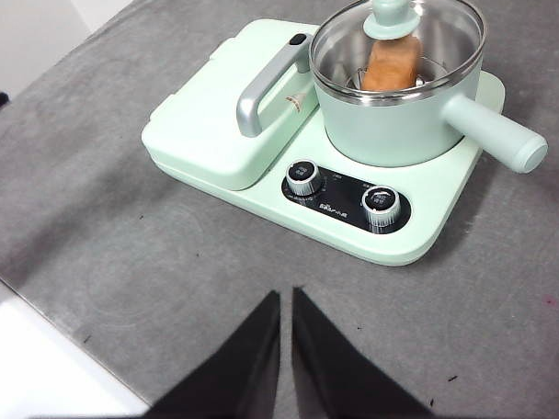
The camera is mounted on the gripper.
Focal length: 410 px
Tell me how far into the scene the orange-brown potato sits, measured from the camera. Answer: The distance between the camera and the orange-brown potato comes out to 0.380 m.
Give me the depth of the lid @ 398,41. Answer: Seen from the camera, the lid @ 398,41 lies at a depth of 0.380 m.
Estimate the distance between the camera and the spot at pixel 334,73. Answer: Judging by eye, the spot at pixel 334,73 is 0.423 m from the camera.
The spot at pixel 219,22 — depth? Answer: The estimated depth of the spot at pixel 219,22 from the camera is 0.792 m.
